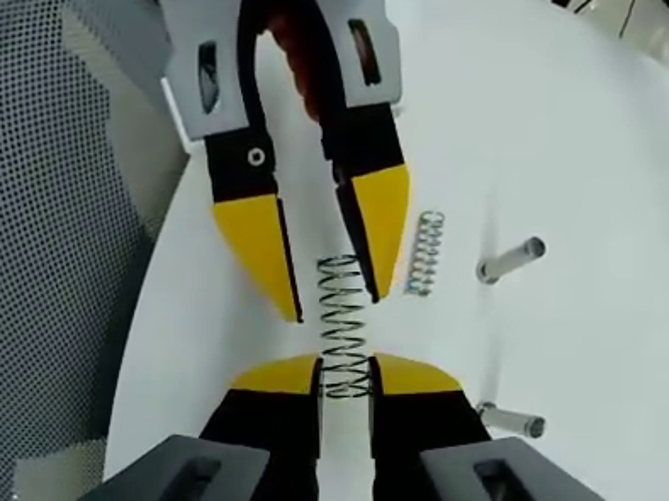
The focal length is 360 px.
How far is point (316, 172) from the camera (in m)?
0.24
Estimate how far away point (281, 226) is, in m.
0.12
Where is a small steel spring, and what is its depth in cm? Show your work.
Location: (430, 223)
Endpoints: (418, 294), (433, 210)
Apparent size = √((433 - 418)² + (294 - 210)²) = 85 px
Real size ≈ 5.3 cm
Distance from the camera = focal length × real size / apparent size = 360 × 5.3 / 85 = 22.4 cm
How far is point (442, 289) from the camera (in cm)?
21.1
